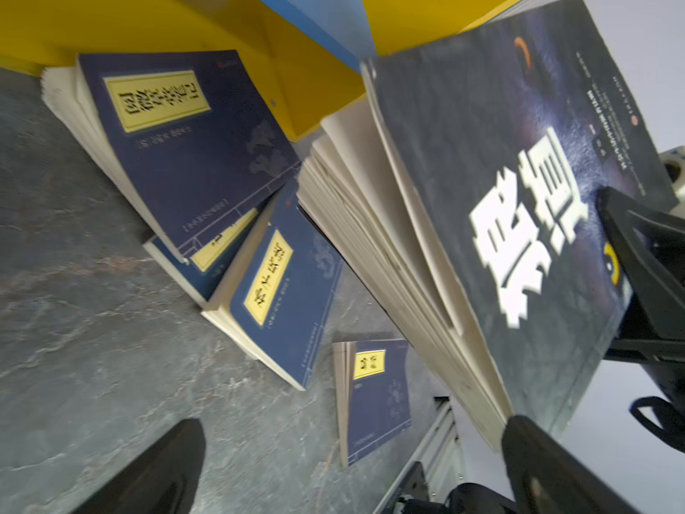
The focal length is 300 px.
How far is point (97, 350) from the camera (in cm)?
19.2
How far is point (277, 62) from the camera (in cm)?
39.4
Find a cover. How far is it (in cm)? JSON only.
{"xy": [514, 122], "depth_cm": 13.4}
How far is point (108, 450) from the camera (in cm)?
18.5
